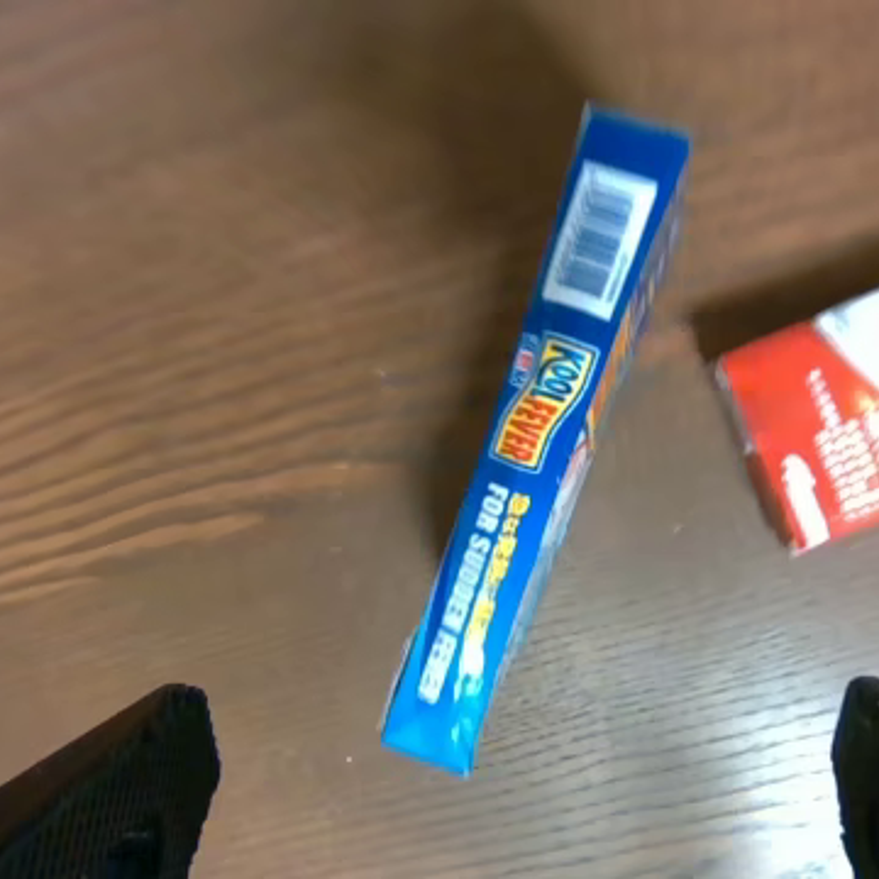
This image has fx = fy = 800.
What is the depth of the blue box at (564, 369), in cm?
19.9
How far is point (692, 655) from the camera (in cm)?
29.9
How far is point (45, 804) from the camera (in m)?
0.065
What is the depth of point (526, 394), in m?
0.193
